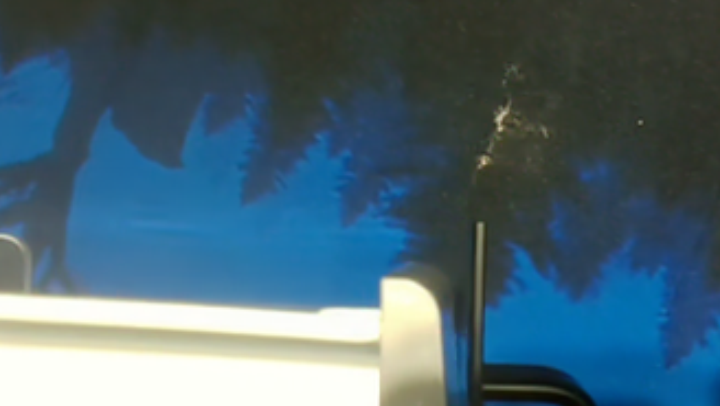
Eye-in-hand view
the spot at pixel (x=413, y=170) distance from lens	375 millimeters
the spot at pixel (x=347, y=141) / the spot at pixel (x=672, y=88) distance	123 millimeters
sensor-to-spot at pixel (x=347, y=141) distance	379 millimeters
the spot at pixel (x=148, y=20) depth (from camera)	392 millimeters
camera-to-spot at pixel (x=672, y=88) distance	363 millimeters
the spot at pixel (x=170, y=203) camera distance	387 millimeters
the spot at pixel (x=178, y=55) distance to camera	389 millimeters
